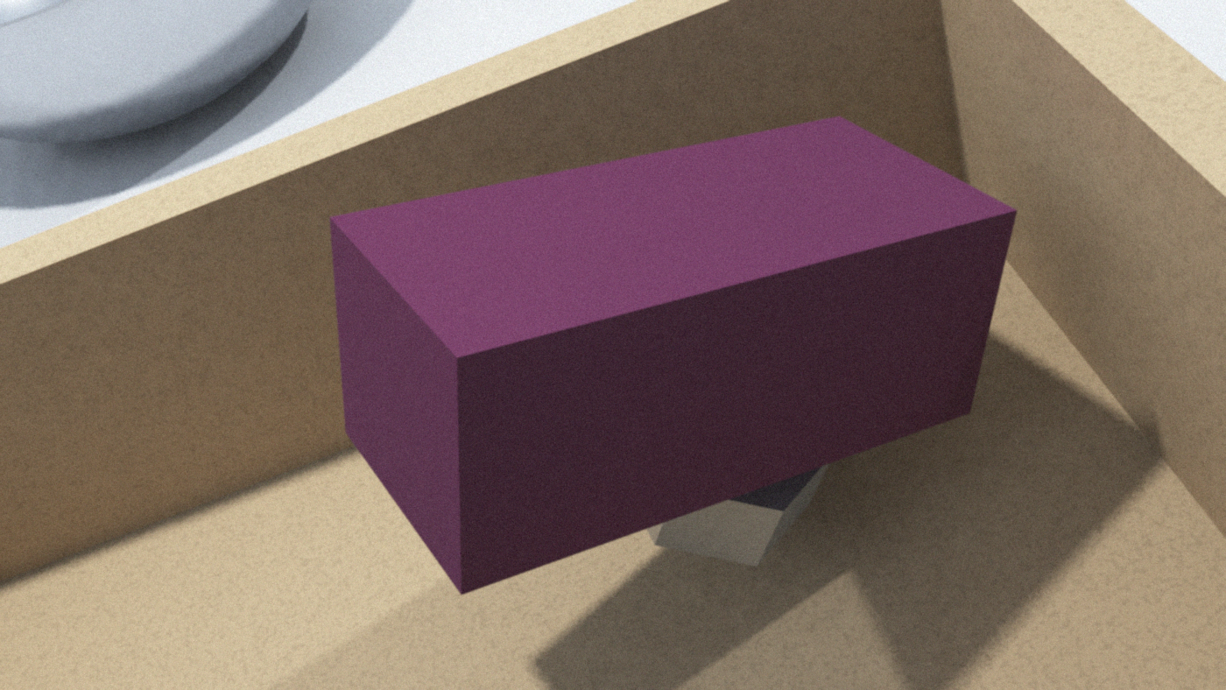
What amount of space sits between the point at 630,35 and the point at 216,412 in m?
0.122

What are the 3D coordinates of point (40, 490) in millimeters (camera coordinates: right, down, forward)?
(-127, 32, 286)

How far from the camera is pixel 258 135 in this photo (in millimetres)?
426

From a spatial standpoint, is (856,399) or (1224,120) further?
(856,399)

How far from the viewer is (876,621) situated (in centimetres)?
22.5

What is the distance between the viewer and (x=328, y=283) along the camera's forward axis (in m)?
0.269

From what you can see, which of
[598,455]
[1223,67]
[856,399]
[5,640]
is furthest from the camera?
[1223,67]

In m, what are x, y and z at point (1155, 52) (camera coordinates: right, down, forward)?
(0.084, -0.045, 0.199)

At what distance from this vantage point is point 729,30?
252mm

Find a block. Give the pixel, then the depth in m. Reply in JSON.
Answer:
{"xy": [655, 334], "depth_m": 0.174}

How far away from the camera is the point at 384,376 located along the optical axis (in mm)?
185

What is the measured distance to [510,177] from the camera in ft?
0.860

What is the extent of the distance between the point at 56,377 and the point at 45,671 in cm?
6.3

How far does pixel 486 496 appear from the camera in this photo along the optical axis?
6.76 inches

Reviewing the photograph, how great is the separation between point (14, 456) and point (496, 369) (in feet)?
0.540

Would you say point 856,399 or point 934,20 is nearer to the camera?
point 856,399

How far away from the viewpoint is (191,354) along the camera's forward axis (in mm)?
272

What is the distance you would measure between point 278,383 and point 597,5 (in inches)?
7.74
